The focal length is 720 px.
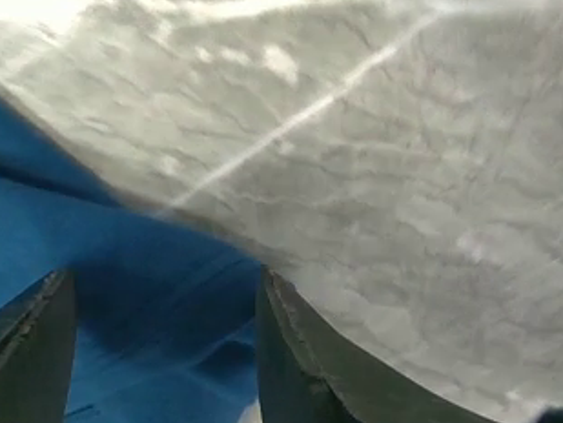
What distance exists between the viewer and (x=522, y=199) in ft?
0.515

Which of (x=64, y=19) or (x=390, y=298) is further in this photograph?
(x=390, y=298)

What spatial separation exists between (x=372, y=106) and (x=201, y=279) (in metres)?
0.056

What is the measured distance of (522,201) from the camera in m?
0.157

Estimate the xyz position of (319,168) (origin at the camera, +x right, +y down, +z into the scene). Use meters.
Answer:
(0.008, -0.009, 0.157)

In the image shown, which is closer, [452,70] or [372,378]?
[372,378]

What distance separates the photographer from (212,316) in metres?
0.171

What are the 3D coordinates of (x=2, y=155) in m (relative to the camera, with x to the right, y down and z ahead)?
(-0.064, -0.013, 0.158)

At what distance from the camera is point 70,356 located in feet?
0.466

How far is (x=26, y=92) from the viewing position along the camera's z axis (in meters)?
0.153

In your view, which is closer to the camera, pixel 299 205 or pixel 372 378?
pixel 372 378

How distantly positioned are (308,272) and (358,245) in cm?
1.3

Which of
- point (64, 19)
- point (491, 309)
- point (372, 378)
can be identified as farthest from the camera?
point (491, 309)

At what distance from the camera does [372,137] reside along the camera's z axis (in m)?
0.153

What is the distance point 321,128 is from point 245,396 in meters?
0.073

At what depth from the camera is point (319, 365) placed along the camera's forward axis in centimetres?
9.4

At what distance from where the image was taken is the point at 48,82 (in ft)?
0.499

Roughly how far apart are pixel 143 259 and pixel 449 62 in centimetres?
7.9

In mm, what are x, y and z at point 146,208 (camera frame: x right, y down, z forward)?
(-31, -1, 164)

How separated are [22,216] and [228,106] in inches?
2.19

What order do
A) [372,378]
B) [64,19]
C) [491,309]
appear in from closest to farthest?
[372,378] → [64,19] → [491,309]

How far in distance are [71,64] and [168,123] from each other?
0.024 m

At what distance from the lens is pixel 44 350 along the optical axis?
11.5 centimetres
